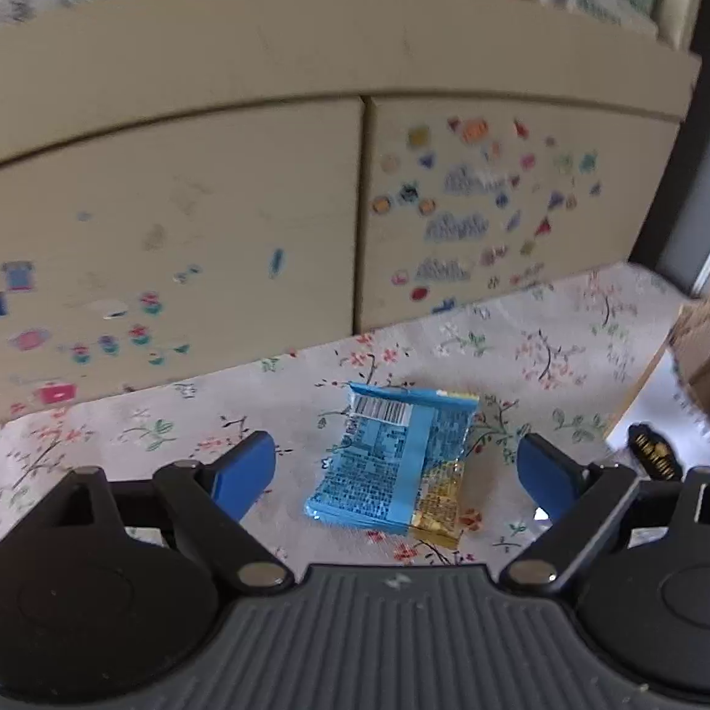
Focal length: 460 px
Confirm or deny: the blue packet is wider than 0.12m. No
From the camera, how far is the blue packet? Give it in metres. ~0.201m
